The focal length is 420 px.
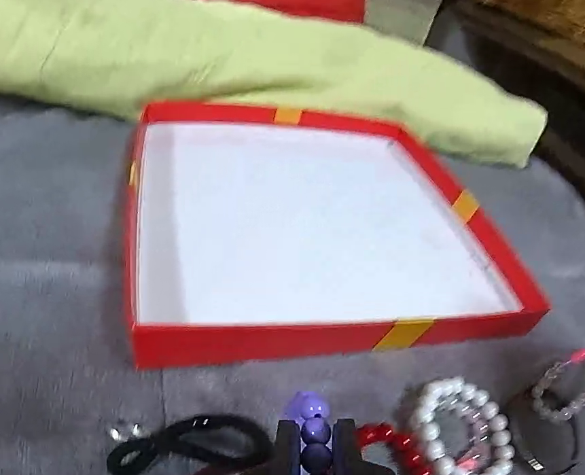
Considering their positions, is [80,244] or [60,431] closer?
[60,431]

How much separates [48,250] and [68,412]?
116 millimetres

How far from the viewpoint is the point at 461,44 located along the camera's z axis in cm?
103.6

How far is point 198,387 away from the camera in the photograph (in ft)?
0.597

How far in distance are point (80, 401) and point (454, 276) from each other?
10.10 inches

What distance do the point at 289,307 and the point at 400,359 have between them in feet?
0.228

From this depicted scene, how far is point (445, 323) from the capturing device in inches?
8.50

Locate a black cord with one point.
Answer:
[188, 442]

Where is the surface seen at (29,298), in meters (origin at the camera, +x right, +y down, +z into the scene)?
(-0.147, 0.027, 0.198)

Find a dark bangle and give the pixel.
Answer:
(547,457)

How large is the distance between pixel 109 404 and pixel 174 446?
0.038 metres

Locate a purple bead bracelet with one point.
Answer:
[315,455]

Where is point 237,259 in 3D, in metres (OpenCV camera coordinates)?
(-0.033, 0.013, 0.249)

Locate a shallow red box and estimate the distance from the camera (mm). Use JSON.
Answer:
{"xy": [473, 327], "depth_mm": 231}

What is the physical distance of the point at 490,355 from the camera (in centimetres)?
24.0

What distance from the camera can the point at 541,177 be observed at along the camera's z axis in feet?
1.891

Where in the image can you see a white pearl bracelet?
[458, 437]

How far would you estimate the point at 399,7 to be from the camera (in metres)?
0.918

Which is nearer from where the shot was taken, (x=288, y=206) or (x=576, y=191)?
(x=288, y=206)

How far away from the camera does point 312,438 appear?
0.110 meters

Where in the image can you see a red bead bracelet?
[409, 463]

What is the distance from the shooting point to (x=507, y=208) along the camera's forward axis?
1.447 ft

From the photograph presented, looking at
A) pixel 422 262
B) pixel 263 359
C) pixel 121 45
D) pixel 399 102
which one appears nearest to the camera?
pixel 263 359
